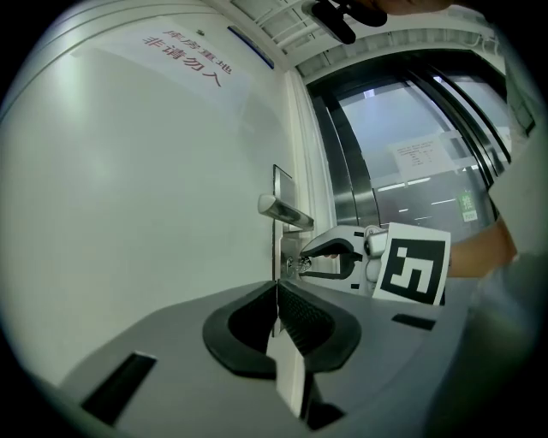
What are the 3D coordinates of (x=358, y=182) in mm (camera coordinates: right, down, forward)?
(444, -190, 599)

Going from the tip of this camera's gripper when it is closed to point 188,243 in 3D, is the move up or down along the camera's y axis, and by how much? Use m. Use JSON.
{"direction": "up", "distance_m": 0.028}

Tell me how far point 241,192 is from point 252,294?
0.458 ft

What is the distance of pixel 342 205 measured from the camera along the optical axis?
554 millimetres

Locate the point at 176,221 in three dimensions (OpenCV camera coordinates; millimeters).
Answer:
(-96, 2, 110)

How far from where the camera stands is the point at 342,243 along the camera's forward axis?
0.168 metres

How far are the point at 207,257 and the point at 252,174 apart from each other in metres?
0.142

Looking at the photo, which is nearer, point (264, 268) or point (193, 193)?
point (193, 193)

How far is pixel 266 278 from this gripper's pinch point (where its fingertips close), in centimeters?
9.3

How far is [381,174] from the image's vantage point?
53.4cm

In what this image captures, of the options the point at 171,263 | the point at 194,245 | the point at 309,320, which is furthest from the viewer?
the point at 194,245

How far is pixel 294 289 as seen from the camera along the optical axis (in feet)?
0.287

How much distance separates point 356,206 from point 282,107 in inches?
21.58

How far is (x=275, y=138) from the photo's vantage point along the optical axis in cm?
28.4

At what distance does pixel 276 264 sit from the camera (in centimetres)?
20.9

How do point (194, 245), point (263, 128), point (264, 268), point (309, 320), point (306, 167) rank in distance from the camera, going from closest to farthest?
point (309, 320) < point (194, 245) < point (264, 268) < point (263, 128) < point (306, 167)

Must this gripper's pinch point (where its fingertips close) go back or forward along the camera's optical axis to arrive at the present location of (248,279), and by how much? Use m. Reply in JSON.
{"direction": "forward", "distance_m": 0.055}

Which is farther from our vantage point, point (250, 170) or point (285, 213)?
point (250, 170)

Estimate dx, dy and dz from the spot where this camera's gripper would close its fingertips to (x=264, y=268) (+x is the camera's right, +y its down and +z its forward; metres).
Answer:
(-0.023, 0.024, 0.082)

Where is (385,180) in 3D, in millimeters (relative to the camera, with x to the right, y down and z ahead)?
(562, -195, 518)

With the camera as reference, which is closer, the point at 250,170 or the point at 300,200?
the point at 250,170

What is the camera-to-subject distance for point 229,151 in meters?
0.173

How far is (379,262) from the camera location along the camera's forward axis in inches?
4.54

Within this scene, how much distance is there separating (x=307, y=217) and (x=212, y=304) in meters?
0.154

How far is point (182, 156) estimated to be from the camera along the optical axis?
12.0cm

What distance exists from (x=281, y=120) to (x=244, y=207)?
0.322 metres
